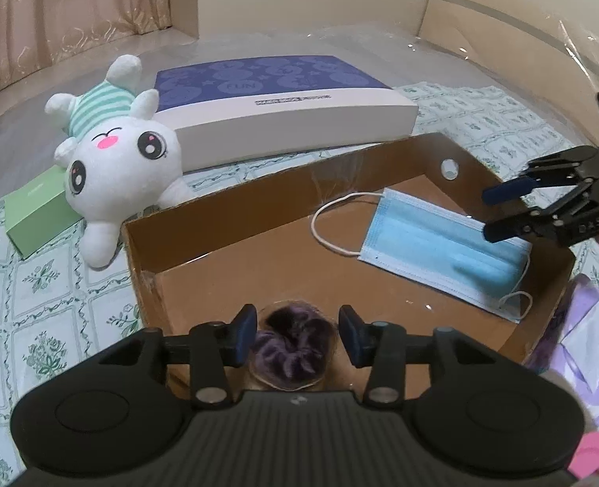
- How far does the surface at [58, 325] lie from the point of view of this shot (cm)? Digits only.
= 18.2
- What is the direct line distance between the surface at [486, 51] and the surface at [58, 325] (cm)? Digits only.
= 174.5
- is the surface at [486, 51] further away than 200 centimetres from cam
(Y/N)
= N
